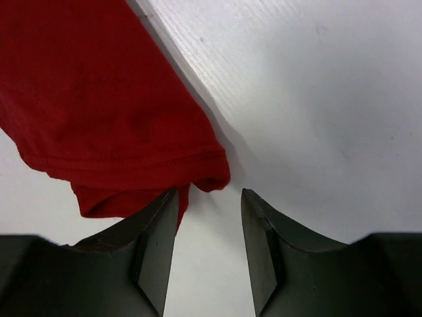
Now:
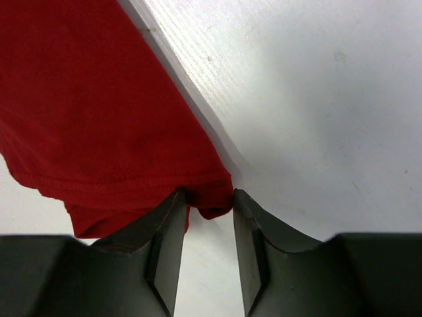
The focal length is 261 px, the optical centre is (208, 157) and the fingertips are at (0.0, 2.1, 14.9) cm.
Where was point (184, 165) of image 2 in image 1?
[182, 142]
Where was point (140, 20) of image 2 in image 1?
[138, 7]
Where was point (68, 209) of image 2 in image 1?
[74, 189]
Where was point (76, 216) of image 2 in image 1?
[81, 196]
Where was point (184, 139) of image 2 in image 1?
[182, 116]
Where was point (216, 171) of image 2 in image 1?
[210, 143]
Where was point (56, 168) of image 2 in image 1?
[61, 147]
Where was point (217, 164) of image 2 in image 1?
[211, 138]
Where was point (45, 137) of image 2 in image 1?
[51, 116]
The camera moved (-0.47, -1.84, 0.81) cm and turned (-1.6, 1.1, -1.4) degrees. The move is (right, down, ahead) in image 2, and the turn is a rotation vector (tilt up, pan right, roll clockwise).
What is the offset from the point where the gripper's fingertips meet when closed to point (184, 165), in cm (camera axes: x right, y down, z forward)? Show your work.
In image 1: (182, 142)
Lens distortion: small
With the camera's turn undone = (182, 142) rotated by (1.6, -1.1, 1.4) degrees = (177, 134)
Shift in y = 134 - 165 = -31 px
Pixels from centre = 134 - 157 = -23 px
Depth = (focal length * move down - pixels from centre * move ahead) / shift = (261 * (-1.84) - (-23) * 0.81) / (-31) = (-480.24 - (-18.63)) / (-31) = -461.61 / (-31) = 14.9 cm
Right of the camera = (x - centre x) * depth / focal length = (184 - 208) * 14.9 / 261 = -1.4 cm
Down from the camera = (y - centre y) * depth / focal length = (165 - 157) * 14.9 / 261 = 0.5 cm
From the fingertips = (right, down, depth) - fingertips = (-1.4, 0.5, 14.9) - (0.0, 2.1, 14.9) = (-1.4, -1.6, 0.0) cm
Between the fingers? maybe
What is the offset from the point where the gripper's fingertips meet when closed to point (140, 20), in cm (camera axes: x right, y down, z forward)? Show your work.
In image 1: (138, 7)
Lens distortion: small
With the camera's turn undone = (138, 7) rotated by (1.6, -1.1, 1.4) degrees = (135, -5)
Shift in y = -5 - 20 = -25 px
Pixels from centre = -5 - 157 = -162 px
Depth = (focal length * move down - pixels from centre * move ahead) / shift = (261 * (-1.84) - (-162) * 0.81) / (-25) = (-480.24 - (-131.22)) / (-25) = -349.02 / (-25) = 14.0 cm
Right of the camera = (x - centre x) * depth / focal length = (140 - 208) * 14.0 / 261 = -3.6 cm
Down from the camera = (y - centre y) * depth / focal length = (20 - 157) * 14.0 / 261 = -7.3 cm
From the fingertips = (right, down, depth) - fingertips = (-3.6, -7.3, 14.0) - (0.0, 2.1, 14.9) = (-3.6, -9.4, -0.9) cm
Between the fingers? no
